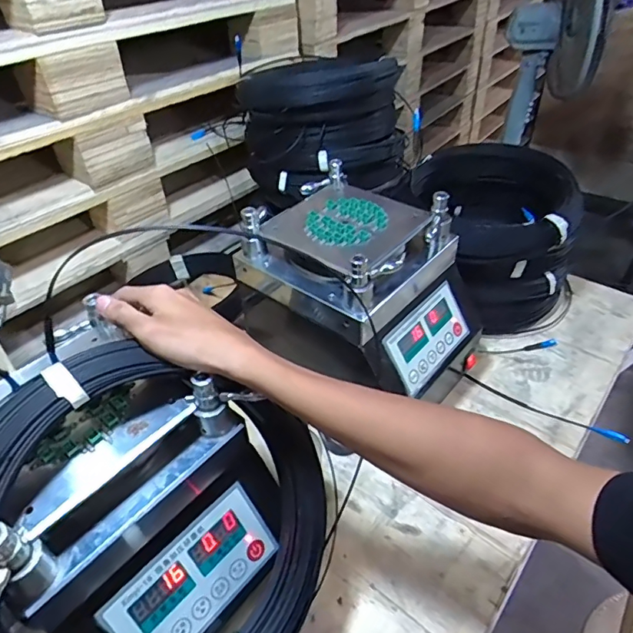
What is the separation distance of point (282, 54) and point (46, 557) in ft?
3.625

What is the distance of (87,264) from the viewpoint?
0.945 m

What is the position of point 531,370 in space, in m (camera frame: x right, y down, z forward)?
(0.352, 0.088, 0.804)

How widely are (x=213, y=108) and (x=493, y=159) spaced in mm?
592

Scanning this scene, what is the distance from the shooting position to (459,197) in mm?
1083

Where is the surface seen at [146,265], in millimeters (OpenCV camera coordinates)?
(-352, -106, 1020)

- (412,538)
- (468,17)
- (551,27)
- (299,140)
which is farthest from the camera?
(468,17)

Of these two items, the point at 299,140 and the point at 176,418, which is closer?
the point at 176,418

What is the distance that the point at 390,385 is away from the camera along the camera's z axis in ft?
2.038

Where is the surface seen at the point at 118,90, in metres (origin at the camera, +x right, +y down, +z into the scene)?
(-0.345, -0.394, 0.859)

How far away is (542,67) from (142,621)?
1943 millimetres

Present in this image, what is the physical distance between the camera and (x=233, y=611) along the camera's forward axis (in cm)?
47.6

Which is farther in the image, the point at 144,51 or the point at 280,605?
the point at 144,51

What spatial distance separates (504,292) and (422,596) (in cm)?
50.1

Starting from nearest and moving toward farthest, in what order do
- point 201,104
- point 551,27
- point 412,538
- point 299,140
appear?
point 412,538
point 299,140
point 201,104
point 551,27

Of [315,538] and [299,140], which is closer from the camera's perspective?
[315,538]

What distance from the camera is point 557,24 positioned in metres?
1.395

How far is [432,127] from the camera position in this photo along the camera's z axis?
81.71 inches

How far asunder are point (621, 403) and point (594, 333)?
1.127 meters

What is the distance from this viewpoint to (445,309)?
68.3 cm

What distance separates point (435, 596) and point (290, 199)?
70.6cm

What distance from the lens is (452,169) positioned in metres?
1.011

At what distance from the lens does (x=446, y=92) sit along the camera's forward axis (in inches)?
71.13
